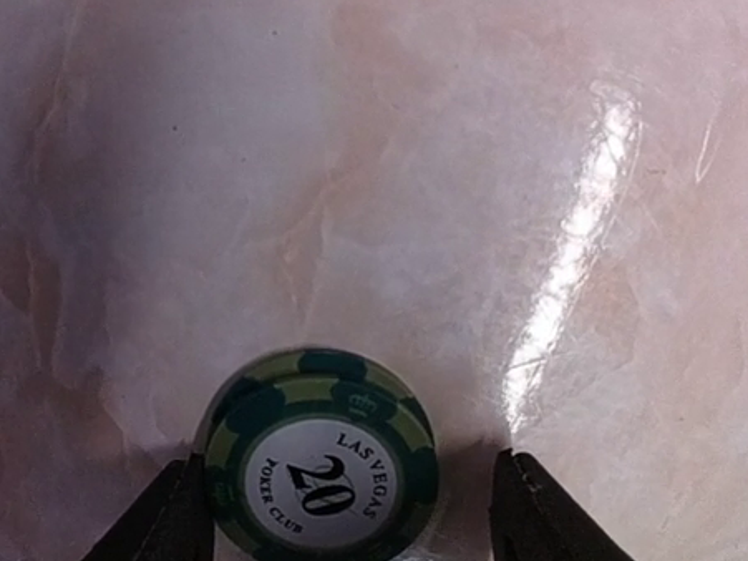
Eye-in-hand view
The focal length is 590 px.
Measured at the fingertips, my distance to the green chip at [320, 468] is 0.010 m.
